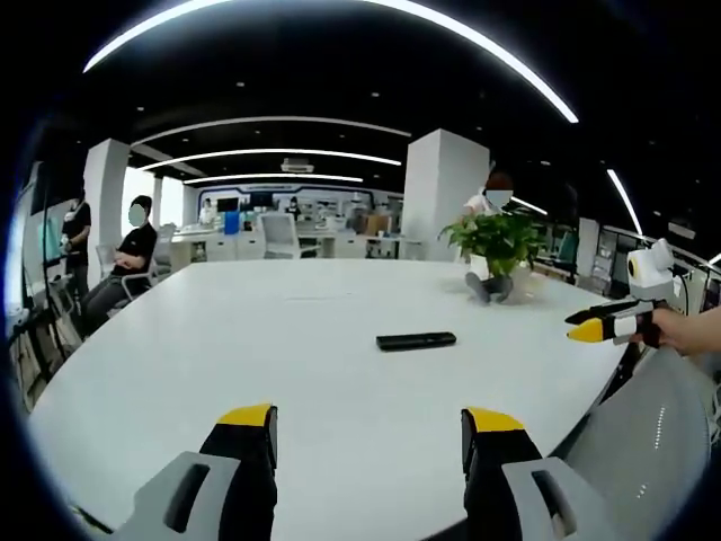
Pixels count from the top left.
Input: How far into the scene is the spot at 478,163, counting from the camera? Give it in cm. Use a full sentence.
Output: The range from the camera to the spot at 478,163 is 269.9 cm.
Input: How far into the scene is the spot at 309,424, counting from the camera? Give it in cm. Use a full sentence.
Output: The range from the camera to the spot at 309,424 is 22.4 cm.
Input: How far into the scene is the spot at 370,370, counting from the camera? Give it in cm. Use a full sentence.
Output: The range from the camera to the spot at 370,370 is 33.6 cm.
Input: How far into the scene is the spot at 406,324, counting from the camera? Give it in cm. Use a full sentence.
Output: The range from the camera to the spot at 406,324 is 50.1 cm.
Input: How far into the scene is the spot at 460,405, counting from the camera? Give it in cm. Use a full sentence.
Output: The range from the camera to the spot at 460,405 is 26.6 cm.
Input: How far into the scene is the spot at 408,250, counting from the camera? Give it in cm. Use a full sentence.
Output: The range from the camera to the spot at 408,250 is 310.6 cm.
